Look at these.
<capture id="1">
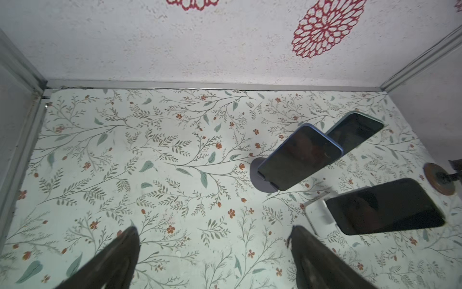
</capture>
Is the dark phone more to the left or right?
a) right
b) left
a

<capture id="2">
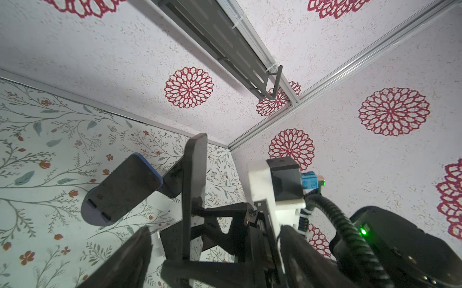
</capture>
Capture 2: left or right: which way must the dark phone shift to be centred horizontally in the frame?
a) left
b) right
b

